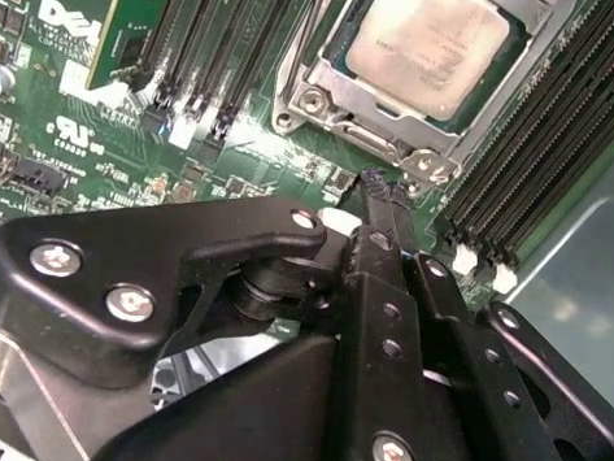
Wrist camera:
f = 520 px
(1) How far back from the lens is the point at (499,208)? Report lengths in cm. A rough figure will do.
Solution: 20
(2) Looking at this photo, what's the depth of the point at (51,222)? Report lengths in cm. A rough figure will do.
Solution: 8
(3) Which of the point at (231,260) and the point at (609,13) is the camera farther from?
Solution: point at (609,13)
(4) Estimate the true distance between the point at (231,260) and the point at (51,222). Report lengths in cm. A rough figure will do.
Solution: 3
(5) Work out how far the point at (368,17) is from the camera's viewpoint. Report lengths in cm. A rough figure will do.
Solution: 16
